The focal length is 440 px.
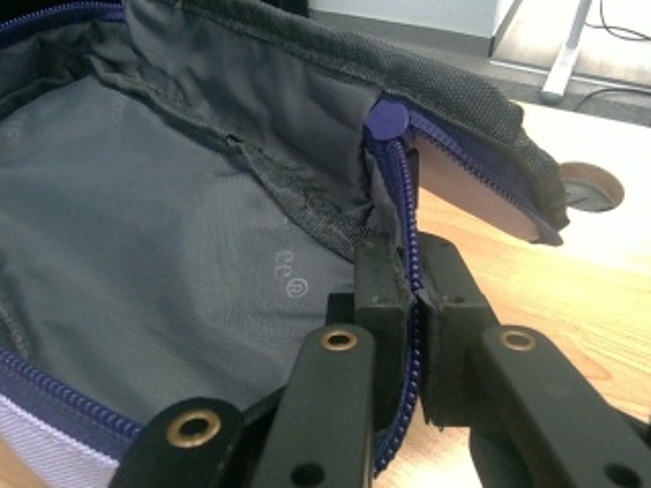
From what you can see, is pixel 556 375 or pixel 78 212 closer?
pixel 556 375

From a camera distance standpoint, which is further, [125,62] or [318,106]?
[125,62]

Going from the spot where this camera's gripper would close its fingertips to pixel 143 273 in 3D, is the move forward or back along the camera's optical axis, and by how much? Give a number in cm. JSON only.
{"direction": "forward", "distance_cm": 2.9}

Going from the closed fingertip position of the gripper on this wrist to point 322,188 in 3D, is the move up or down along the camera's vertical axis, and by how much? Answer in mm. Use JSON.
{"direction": "up", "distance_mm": 23}

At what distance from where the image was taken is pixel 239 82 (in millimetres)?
157

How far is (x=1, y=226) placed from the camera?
0.17 metres

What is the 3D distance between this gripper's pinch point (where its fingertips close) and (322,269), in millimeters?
24

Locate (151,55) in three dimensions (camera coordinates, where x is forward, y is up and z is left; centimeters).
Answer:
(19.6, 8.1, 7.4)

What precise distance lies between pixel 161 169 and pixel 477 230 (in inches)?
7.11

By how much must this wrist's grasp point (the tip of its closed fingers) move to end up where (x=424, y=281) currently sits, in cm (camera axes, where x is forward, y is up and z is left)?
(-2.5, -0.1, -0.1)

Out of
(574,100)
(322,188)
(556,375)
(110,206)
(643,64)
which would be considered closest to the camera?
(556,375)

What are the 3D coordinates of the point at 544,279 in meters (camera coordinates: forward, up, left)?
(0.237, -0.020, -0.122)

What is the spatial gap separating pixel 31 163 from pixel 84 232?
0.05m

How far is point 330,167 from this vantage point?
12.7 cm

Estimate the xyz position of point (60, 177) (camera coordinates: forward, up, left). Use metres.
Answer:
(0.184, 0.026, 0.105)

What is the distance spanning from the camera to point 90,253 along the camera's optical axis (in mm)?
156

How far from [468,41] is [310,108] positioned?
1.64 metres

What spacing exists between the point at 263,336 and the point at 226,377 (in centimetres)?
1.3

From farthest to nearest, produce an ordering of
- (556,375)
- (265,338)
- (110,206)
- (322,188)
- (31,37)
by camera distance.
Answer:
(31,37) → (110,206) → (322,188) → (265,338) → (556,375)

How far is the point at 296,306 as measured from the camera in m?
0.12

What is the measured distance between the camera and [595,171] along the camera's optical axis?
288mm

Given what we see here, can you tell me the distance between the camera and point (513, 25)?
5.411 ft

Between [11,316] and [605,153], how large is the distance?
1.123ft

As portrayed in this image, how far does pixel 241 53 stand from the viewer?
0.15 m

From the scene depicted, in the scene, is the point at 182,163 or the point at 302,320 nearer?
the point at 302,320

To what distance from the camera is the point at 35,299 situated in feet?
0.47
